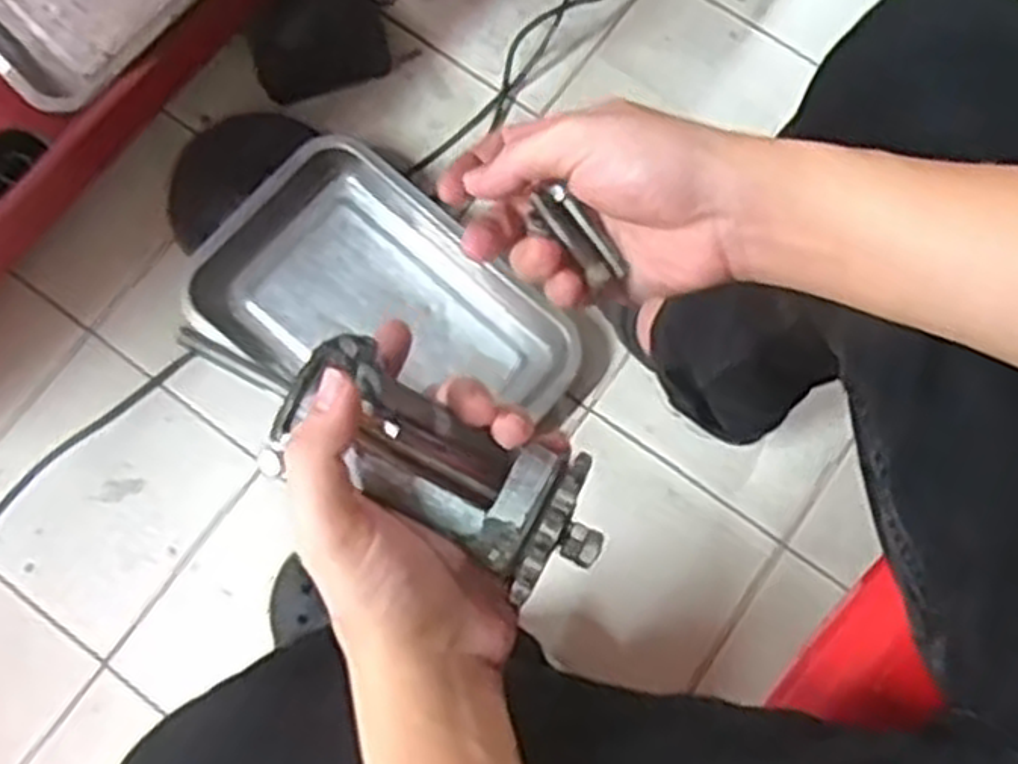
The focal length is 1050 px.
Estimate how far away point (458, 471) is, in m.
0.357
